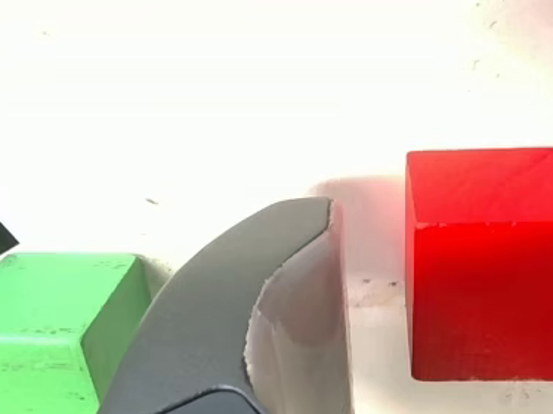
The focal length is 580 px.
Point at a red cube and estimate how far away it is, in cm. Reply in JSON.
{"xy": [515, 235], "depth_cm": 11.0}
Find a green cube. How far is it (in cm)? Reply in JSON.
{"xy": [25, 352], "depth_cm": 13.5}
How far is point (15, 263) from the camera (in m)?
0.16
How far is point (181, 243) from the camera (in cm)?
16.3
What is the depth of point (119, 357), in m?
0.15
